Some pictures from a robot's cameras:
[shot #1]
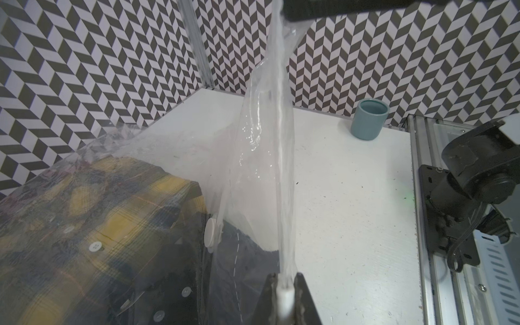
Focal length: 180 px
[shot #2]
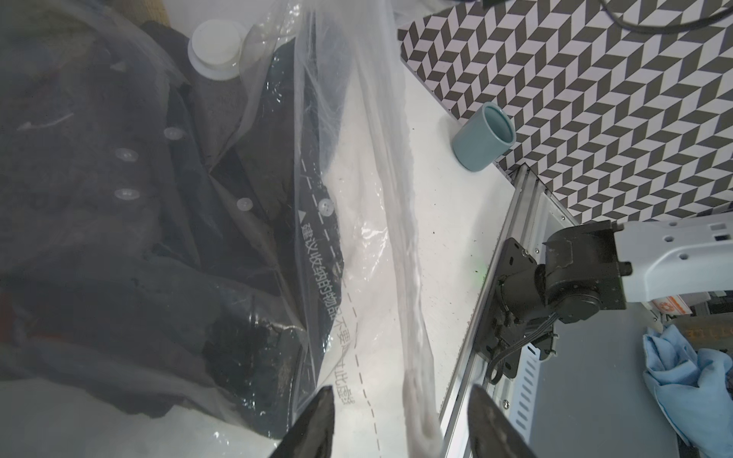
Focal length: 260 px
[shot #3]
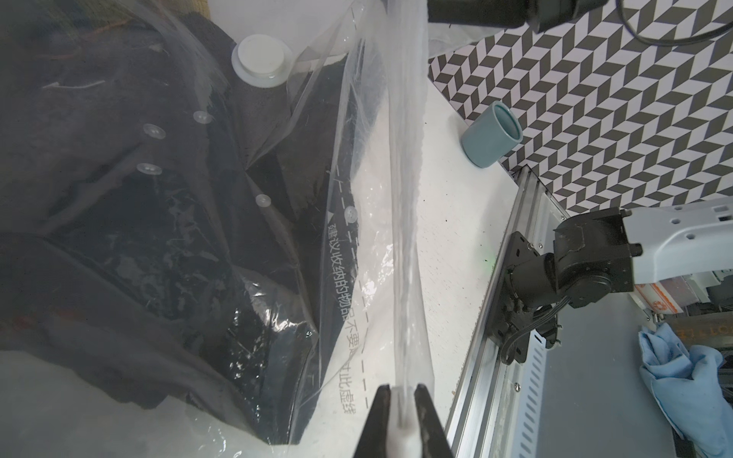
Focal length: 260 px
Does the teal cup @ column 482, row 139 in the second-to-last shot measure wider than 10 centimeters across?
No.
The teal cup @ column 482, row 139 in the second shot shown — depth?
39.5 centimeters.
